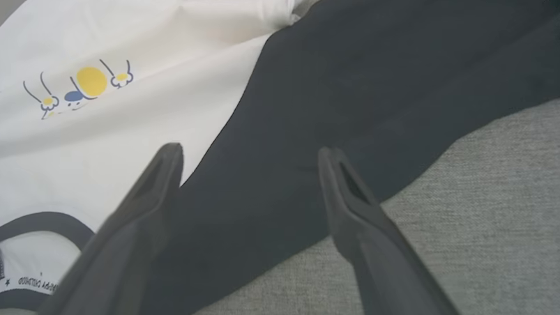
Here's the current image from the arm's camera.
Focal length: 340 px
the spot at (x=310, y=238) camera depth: 7 in
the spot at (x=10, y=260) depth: 9 in
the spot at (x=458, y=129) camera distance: 7 in
